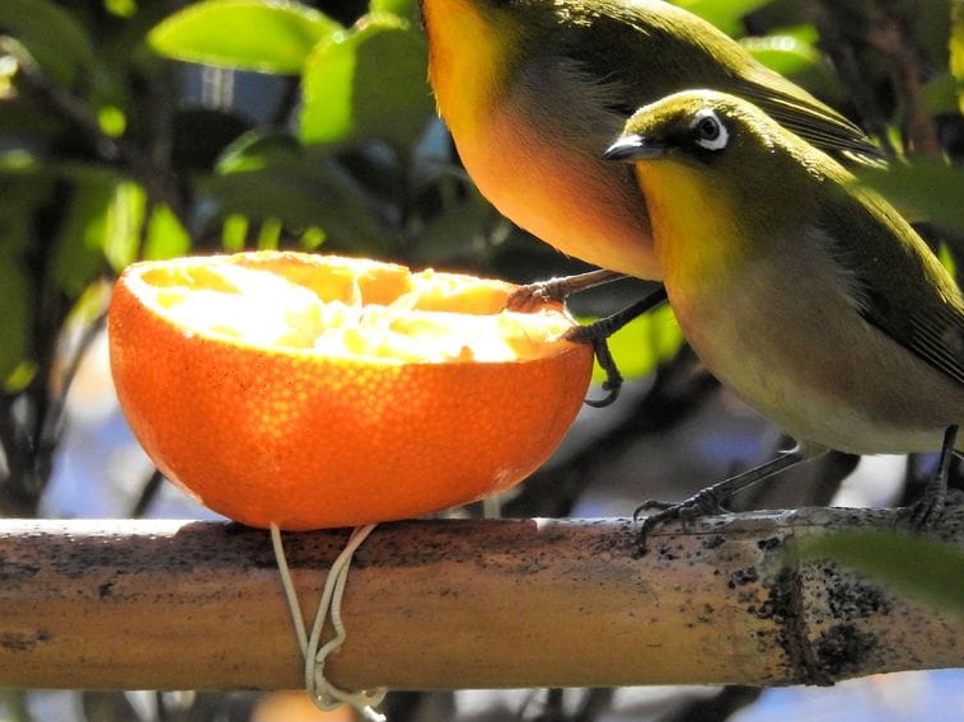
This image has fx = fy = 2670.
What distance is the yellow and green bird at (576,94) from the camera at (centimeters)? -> It's 45.0 centimeters away.
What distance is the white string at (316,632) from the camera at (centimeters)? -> It's 37.6 centimeters away.
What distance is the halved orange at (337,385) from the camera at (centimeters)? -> It's 37.3 centimeters away.
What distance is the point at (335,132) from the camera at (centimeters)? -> It's 47.2 centimeters away.
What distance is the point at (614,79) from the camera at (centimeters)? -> It's 45.3 centimeters away.
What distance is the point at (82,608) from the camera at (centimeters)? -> It's 38.0 centimeters away.
